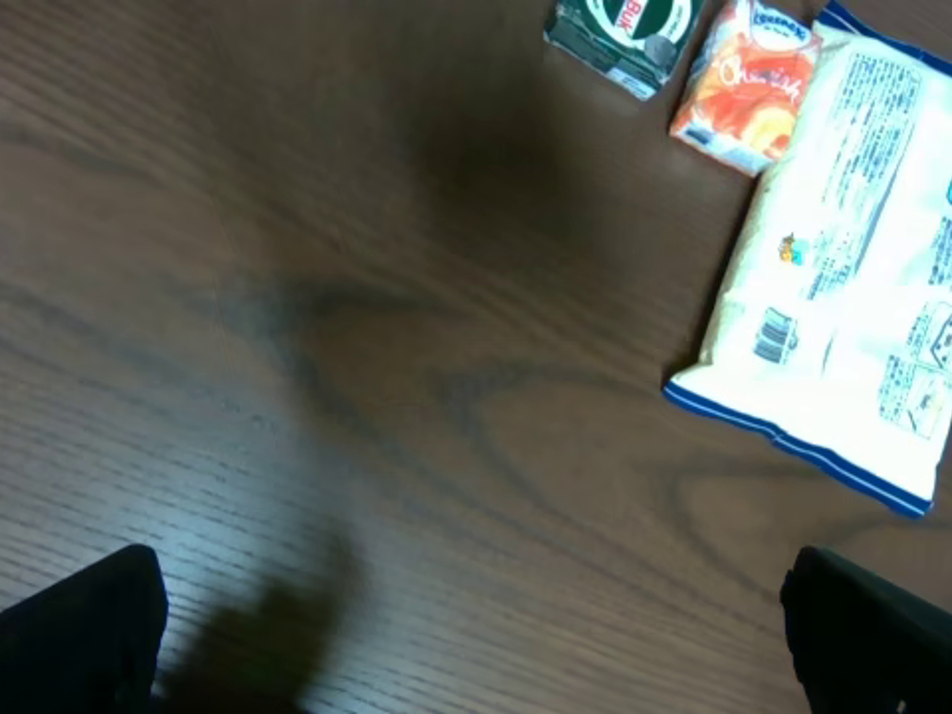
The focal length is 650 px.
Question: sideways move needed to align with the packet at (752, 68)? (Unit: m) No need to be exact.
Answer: Looks like 0.13 metres to the right.

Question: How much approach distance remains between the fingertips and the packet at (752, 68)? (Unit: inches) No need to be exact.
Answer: Roughly 10 inches.

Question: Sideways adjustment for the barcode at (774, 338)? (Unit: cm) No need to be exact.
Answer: Should be 14 centimetres to the right.

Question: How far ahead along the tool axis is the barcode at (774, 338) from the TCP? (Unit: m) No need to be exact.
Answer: That'd be 0.20 metres.

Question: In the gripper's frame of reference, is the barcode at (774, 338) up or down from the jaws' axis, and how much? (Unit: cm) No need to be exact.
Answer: Move 5 centimetres down.

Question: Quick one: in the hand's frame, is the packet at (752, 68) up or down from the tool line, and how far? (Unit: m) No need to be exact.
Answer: Shift 0.06 metres up.

